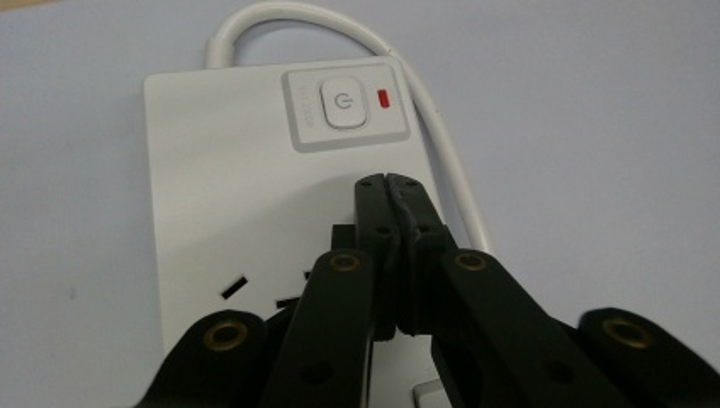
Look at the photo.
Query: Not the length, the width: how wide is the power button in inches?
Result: 0.5
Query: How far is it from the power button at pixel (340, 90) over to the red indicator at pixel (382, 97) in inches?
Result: 0.6
